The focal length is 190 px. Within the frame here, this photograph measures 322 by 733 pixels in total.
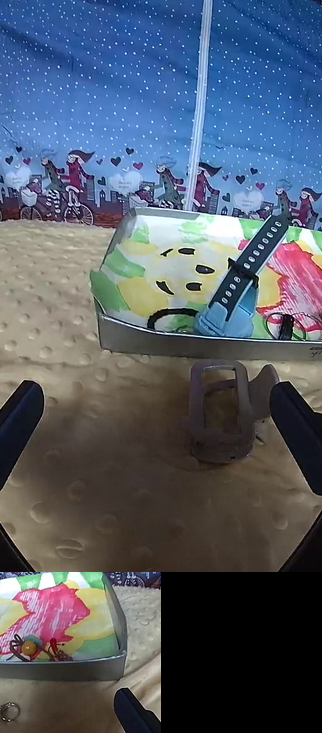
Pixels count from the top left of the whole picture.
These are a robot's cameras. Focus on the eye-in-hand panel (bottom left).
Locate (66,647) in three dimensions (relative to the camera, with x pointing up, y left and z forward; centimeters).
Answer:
(0.7, 1.7, 23.9)

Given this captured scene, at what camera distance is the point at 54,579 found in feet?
1.201

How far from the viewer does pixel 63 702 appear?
18.2cm

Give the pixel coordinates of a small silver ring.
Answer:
(8, 710)

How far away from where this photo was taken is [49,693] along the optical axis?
0.623 feet

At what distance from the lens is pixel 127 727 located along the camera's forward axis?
0.099m

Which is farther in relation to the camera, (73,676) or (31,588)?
(31,588)

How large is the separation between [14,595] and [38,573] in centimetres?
46.2

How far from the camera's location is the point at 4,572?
760mm

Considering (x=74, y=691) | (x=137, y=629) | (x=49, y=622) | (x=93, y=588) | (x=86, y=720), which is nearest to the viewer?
(x=86, y=720)

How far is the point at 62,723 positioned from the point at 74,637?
0.398 feet

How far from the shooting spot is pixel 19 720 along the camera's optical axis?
17.0 centimetres

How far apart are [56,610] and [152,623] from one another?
0.530ft

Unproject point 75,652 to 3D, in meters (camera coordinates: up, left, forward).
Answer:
(0.000, 0.006, 0.228)

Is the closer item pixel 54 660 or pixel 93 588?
pixel 54 660

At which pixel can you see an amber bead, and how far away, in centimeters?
[29, 647], 22.2 centimeters

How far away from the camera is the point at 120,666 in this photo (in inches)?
7.16

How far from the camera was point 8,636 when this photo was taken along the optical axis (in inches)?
10.19

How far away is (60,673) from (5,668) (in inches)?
2.26
